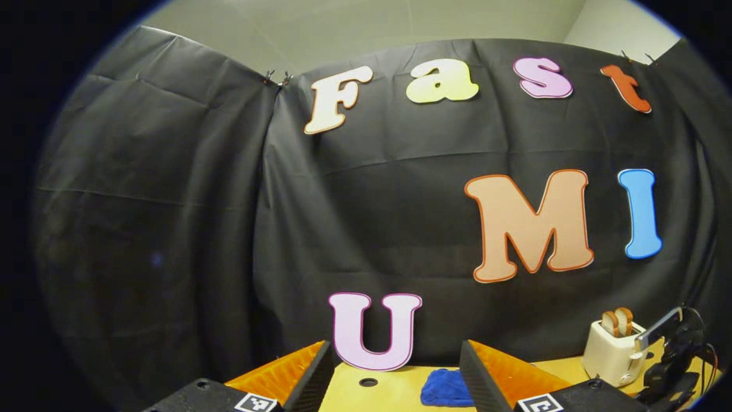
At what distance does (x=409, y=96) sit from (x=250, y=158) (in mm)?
627

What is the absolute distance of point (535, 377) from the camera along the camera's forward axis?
0.071 m

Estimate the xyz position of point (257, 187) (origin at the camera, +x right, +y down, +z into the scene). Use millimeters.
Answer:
(-407, -86, 882)

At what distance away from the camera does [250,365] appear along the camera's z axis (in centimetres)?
63.3

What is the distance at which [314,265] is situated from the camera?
770mm

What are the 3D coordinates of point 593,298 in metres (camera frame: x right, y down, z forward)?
(0.631, 0.274, 0.434)

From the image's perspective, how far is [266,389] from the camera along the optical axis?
7.9 centimetres

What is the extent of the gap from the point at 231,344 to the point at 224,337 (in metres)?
0.036

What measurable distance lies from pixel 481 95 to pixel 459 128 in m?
0.168

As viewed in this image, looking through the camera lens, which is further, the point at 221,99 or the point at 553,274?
the point at 221,99

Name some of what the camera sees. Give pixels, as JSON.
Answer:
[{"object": "toaster", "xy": [613, 352]}]

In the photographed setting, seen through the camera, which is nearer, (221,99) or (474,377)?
(474,377)

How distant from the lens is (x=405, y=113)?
2.450 feet

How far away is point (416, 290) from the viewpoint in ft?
2.066

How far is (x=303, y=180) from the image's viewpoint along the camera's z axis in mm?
843

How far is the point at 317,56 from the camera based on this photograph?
1.164 m

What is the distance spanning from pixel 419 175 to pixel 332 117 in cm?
44.0

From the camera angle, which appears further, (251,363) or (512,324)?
(251,363)
